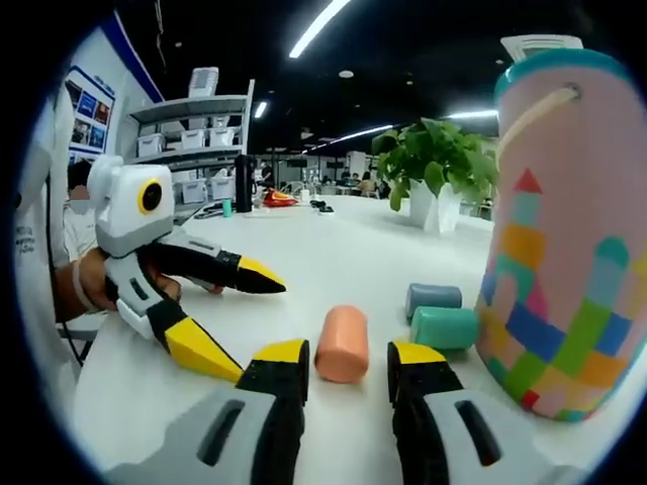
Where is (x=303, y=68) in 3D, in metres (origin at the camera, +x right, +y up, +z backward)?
(-0.560, 2.711, -2.333)

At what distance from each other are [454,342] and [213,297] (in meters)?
0.215

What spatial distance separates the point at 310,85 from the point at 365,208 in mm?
3408

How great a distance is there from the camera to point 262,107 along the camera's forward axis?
11.680 ft

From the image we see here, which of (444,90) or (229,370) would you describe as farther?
(444,90)

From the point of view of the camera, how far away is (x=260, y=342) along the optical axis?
13.3 centimetres

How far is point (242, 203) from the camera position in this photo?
0.739 metres

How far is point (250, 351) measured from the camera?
12.3cm

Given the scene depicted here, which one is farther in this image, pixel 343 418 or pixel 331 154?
pixel 331 154

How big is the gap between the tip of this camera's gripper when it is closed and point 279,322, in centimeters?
6.8

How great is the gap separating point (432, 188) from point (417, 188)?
107 millimetres

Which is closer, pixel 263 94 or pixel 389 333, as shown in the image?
pixel 389 333

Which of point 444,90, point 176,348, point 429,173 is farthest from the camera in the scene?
point 444,90

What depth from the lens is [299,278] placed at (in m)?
0.238

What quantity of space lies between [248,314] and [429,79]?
12.095 ft

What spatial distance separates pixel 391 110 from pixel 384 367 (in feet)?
16.016

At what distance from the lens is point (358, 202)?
1082 millimetres

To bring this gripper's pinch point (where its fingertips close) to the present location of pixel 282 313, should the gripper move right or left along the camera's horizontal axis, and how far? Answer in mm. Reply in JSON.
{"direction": "left", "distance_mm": 61}

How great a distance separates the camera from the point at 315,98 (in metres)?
3.446

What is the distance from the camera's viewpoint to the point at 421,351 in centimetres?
9.3

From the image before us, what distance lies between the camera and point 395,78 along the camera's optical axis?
248.4cm

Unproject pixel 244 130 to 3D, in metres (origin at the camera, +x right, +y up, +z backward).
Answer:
(-0.974, 1.172, -1.751)

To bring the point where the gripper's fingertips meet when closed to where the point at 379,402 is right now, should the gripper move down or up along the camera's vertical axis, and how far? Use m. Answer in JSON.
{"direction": "down", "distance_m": 0.029}

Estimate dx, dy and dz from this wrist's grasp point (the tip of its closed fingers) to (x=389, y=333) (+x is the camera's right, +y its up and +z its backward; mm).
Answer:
(26, -11, -22)

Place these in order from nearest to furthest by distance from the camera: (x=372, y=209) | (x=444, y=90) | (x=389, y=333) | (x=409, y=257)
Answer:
(x=389, y=333), (x=409, y=257), (x=372, y=209), (x=444, y=90)

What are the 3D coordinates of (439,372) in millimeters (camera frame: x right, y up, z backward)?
(40, -50, -68)

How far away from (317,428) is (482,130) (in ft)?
19.052
